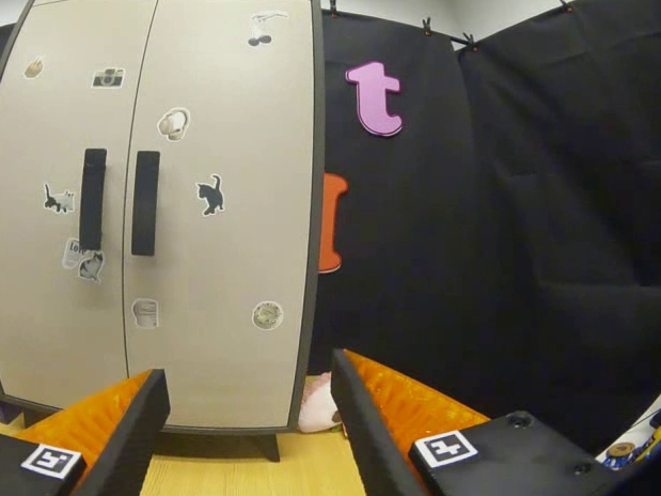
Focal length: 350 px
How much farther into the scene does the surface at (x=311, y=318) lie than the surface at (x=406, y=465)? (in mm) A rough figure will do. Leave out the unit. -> 430
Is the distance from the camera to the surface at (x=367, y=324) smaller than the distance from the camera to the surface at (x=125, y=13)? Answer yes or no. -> no
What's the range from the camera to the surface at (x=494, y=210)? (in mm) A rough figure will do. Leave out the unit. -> 1044
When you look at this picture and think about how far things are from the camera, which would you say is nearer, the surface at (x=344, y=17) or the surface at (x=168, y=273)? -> surface at (x=168, y=273)
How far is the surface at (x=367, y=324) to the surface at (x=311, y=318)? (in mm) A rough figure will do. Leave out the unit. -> 686
